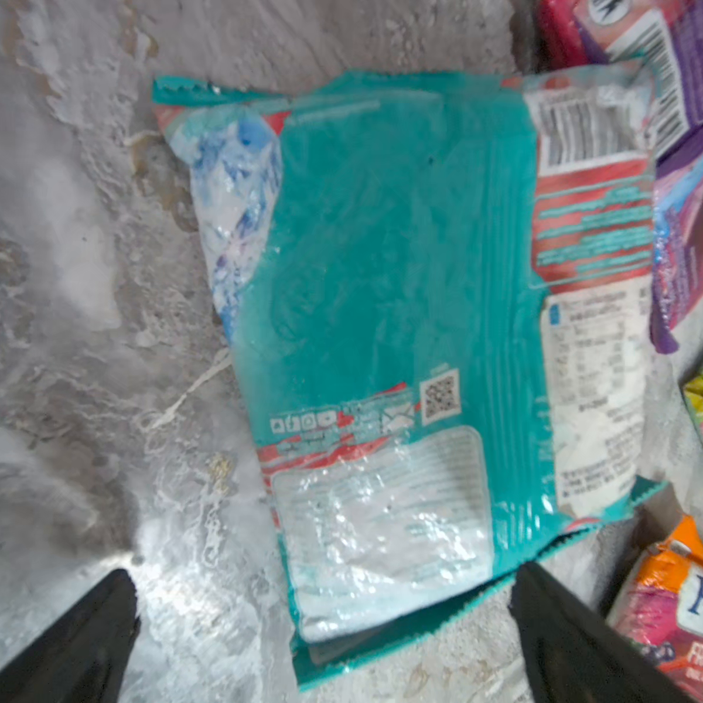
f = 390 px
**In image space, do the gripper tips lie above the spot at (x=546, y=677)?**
Yes

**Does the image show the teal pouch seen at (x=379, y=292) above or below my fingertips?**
Above

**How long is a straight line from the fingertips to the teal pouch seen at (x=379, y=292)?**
Approx. 66 millimeters

